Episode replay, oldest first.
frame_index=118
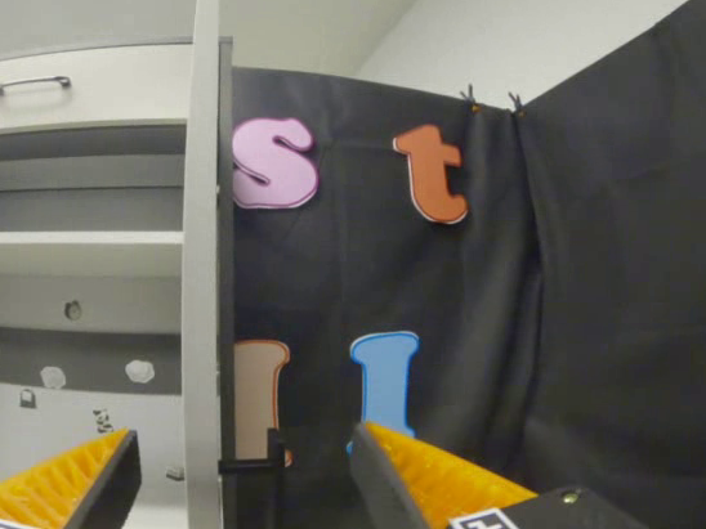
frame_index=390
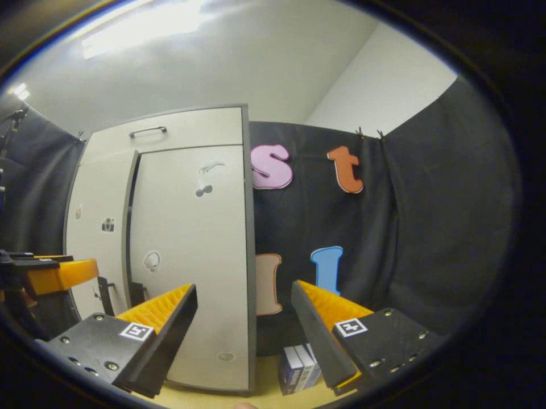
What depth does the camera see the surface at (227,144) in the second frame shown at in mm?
401
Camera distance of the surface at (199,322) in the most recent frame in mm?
280
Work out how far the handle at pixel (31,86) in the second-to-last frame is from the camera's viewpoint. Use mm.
383
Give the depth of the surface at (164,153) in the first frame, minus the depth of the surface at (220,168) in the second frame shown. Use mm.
149
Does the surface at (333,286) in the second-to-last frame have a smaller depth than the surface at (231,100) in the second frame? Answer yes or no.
Yes
